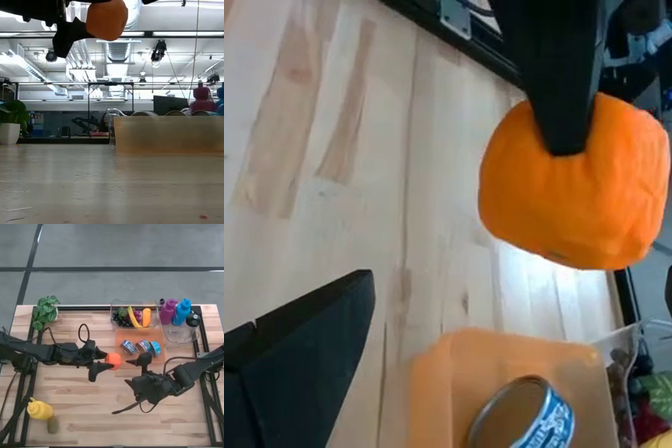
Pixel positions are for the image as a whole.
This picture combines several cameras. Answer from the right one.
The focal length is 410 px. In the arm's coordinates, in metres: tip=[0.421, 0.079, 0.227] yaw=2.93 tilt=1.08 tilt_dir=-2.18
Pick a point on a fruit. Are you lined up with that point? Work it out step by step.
Fruit: pixel (575, 187)
Where the gripper would land if lowered straight down: (295, 406)
Offset right in the picture ≈ 0.013 m
Offset up in the picture ≈ 0.035 m
Picture right, in the arm's axes = (cos(yaw), sin(yaw)) = (cos(2.93), sin(2.93)) = (-0.978, 0.210)
Picture up, in the arm's axes = (-sin(yaw), cos(yaw)) = (-0.210, -0.978)
Move = offset right × picture right + offset up × picture up = 0.013 × (-0.978, 0.210) + 0.035 × (-0.210, -0.978) = (-0.020, -0.032) m
New position = tip + move = (0.421, 0.079) + (-0.020, -0.032) = (0.401, 0.047) m
Length of the move = √((-0.020)² + (-0.032)²) = 0.038 m
Lined up (within 0.02 m)? 0.038 ≥ 0.02, so no
